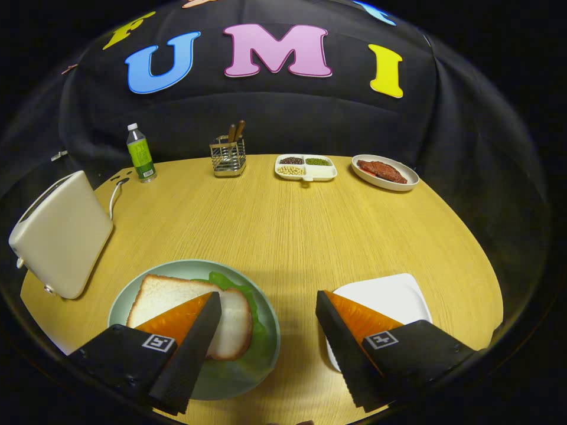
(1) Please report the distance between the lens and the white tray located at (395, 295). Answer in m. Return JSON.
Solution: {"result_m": 0.189}
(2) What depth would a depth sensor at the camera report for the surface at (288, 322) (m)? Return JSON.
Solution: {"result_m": 0.178}
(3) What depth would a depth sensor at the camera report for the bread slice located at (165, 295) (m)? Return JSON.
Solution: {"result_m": 0.154}
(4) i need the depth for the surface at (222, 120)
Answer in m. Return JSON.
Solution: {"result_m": 0.556}
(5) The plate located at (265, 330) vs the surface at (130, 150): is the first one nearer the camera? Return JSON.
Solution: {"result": true}
